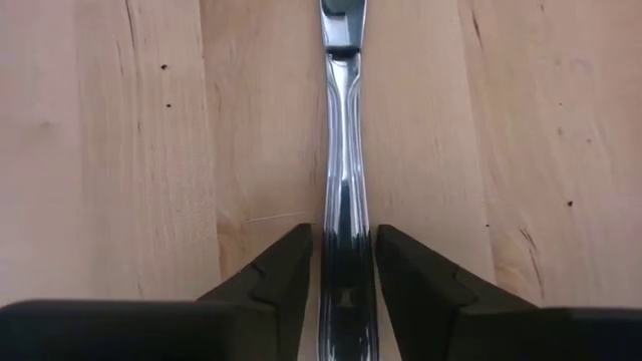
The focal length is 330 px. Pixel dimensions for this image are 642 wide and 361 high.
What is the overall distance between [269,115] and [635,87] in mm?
116

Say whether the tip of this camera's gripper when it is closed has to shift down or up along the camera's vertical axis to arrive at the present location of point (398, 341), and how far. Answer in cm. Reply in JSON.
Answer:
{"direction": "down", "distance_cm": 2.4}

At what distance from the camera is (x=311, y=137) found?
0.100 metres

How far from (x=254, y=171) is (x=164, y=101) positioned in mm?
36

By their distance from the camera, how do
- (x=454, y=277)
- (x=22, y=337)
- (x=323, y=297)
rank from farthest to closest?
(x=323, y=297), (x=454, y=277), (x=22, y=337)

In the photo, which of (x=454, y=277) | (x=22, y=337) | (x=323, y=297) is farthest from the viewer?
(x=323, y=297)

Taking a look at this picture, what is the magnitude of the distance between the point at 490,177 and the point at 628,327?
7.3cm

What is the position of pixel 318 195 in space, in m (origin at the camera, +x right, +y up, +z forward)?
(0.000, -0.004, 0.099)

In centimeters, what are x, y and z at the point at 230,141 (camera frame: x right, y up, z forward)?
(-2.7, 1.3, 10.2)

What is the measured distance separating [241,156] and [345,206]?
3.6 cm

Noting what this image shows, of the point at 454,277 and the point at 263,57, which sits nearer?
the point at 454,277

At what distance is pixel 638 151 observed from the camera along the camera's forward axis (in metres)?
0.101

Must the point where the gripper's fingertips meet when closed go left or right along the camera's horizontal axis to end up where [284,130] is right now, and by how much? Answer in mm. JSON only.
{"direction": "left", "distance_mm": 21}

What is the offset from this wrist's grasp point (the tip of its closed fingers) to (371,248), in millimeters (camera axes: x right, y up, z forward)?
(6, -1, -11)

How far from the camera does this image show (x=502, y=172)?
10.1 centimetres

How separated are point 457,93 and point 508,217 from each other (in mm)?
42

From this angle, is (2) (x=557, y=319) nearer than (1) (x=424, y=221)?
Yes

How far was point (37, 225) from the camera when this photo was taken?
0.101 meters

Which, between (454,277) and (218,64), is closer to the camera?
(454,277)

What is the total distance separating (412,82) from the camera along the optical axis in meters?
0.102

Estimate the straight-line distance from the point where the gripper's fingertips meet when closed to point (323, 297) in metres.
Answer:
0.022

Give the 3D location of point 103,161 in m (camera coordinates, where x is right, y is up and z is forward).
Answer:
(-0.067, 0.007, 0.101)

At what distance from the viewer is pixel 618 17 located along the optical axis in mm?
103

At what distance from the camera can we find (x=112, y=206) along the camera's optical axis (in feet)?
0.330

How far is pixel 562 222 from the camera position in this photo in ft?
0.329

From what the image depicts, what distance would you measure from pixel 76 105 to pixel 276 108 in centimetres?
6.4

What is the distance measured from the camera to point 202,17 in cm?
10.3
